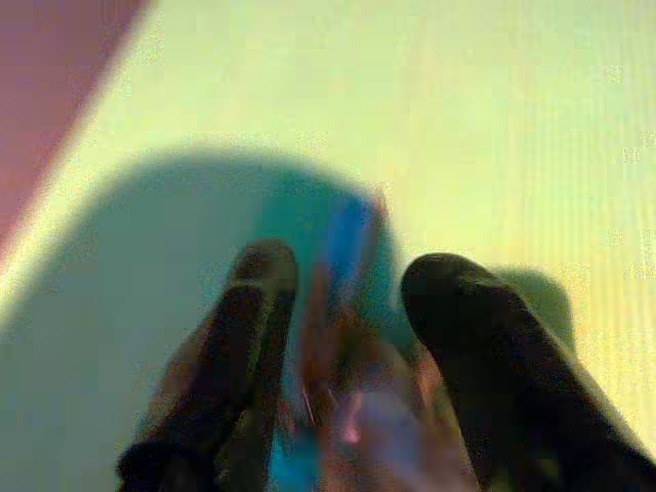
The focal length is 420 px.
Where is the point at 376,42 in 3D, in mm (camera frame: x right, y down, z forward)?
(29, -108, 219)

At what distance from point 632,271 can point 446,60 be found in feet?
0.415

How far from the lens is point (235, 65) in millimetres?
236

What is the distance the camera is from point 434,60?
0.669 ft

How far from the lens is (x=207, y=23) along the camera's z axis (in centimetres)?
25.8

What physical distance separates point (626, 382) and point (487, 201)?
0.249 feet

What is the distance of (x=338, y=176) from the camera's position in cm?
18.1

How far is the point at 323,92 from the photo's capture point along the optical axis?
0.694 feet

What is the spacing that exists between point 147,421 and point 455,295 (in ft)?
0.192

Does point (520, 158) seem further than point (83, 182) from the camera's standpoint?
No

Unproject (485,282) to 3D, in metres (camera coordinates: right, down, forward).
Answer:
(0.032, 0.008, 0.081)

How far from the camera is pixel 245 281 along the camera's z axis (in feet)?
0.260

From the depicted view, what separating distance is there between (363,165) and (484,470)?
0.134 meters

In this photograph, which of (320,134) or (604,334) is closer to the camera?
(604,334)

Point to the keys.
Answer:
(343,309)

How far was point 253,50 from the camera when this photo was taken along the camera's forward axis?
0.781 feet

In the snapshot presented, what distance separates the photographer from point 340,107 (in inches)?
8.02

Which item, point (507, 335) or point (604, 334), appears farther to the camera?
point (604, 334)
